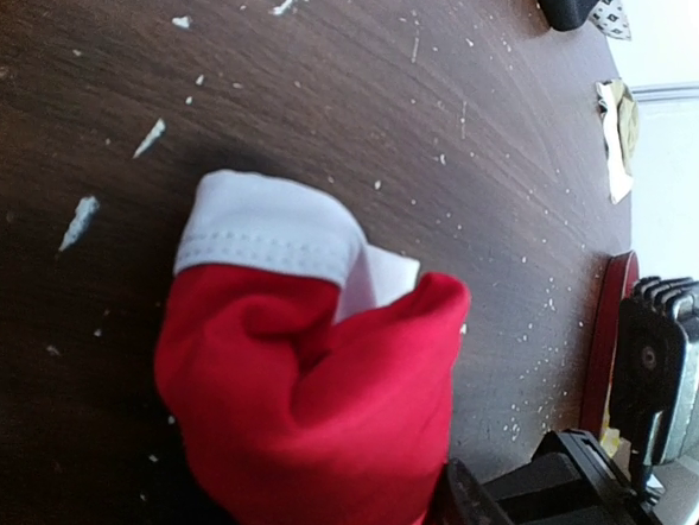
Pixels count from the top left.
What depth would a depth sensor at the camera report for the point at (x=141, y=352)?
~2.9 in

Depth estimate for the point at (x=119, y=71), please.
~2.6 in

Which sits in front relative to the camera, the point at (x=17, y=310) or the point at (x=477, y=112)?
the point at (x=17, y=310)

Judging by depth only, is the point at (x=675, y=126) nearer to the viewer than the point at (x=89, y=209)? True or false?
false

